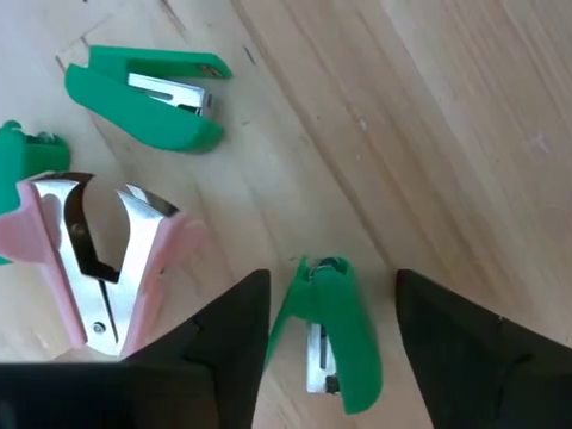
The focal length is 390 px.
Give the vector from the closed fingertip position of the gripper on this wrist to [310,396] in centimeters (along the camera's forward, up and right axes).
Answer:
(0.9, -3.6, -0.7)

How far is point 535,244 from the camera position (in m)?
0.101

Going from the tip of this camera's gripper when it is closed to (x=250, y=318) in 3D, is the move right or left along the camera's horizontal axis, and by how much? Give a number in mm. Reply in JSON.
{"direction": "left", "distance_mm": 21}

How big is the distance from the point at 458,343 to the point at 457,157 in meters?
0.052

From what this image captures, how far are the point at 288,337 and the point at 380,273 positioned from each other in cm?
3.4

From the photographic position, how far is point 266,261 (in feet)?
0.375

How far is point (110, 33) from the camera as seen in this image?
113 millimetres

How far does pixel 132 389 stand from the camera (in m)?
0.036

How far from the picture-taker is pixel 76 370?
0.036 m

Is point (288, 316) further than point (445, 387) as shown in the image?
Yes

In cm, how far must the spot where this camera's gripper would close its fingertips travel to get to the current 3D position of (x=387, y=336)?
2.2

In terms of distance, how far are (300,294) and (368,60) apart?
0.064 meters

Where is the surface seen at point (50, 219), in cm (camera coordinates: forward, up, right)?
(10.2, -0.1, -6.1)

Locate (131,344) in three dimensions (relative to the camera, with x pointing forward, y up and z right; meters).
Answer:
(0.116, -0.039, -0.046)

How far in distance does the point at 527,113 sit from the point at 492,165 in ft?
0.050

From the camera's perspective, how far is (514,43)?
9.6 centimetres

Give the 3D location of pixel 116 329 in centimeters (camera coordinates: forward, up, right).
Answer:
(11.3, -3.3, -4.9)

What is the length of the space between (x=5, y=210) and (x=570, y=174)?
15.1cm

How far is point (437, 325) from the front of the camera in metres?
0.079

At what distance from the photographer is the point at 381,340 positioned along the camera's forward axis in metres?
0.112

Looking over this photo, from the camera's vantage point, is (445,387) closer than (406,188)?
Yes

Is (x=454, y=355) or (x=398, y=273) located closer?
(x=454, y=355)

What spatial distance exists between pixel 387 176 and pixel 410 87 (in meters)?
0.024

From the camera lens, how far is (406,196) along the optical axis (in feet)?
0.345

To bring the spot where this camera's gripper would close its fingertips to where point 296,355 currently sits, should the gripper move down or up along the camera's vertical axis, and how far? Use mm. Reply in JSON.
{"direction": "down", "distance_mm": 23}
